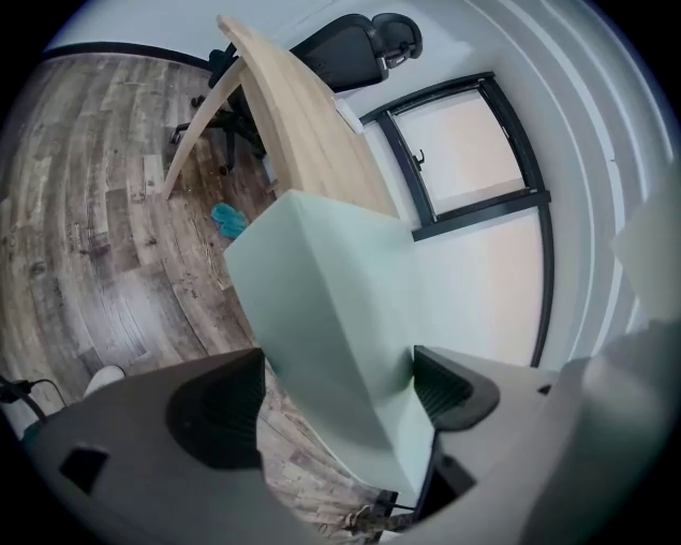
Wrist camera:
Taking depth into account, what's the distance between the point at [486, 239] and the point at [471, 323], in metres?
~0.657 m
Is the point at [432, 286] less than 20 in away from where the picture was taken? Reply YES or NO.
NO
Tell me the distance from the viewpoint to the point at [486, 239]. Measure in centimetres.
~83.5 cm
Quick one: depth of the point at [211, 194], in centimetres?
~67.3 cm
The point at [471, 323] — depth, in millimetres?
~1045 mm
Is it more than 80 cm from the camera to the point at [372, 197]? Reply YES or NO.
NO
